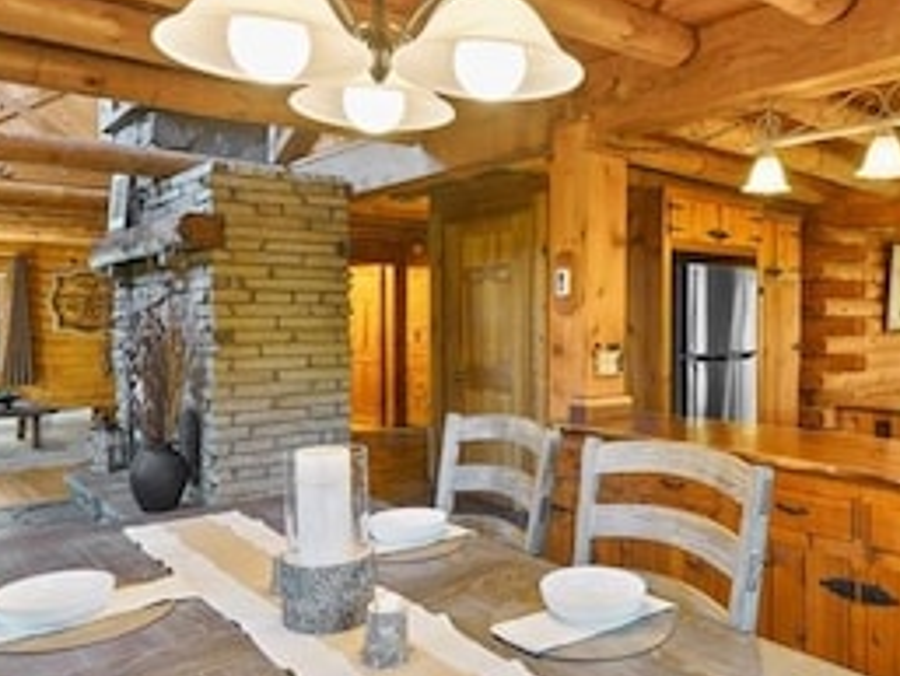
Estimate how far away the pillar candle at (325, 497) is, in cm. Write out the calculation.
Edge pixels: (327, 444), (324, 565)
Real size: about 21.4 cm
Size in the image = sqrt((327 - 324)^2 + (565 - 444)^2) = 121 px
Focal length: about 820 px
Distance from the camera = focal length * real size / size in the image = 820 * 21.4 / 121 = 145.0 cm
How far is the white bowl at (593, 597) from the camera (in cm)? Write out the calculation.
Edge pixels: (540, 596), (648, 596)
Real size: about 19.9 cm
Size in the image = 648 - 540 = 108 px
Distance from the camera = focal length * real size / size in the image = 820 * 19.9 / 108 = 151.1 cm
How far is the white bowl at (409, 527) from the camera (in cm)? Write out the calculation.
Edge pixels: (366, 534), (451, 523)
Real size: about 20.9 cm
Size in the image = sqrt((451 - 366)^2 + (534 - 523)^2) = 86 px
Distance from the camera = focal length * real size / size in the image = 820 * 20.9 / 86 = 199.3 cm
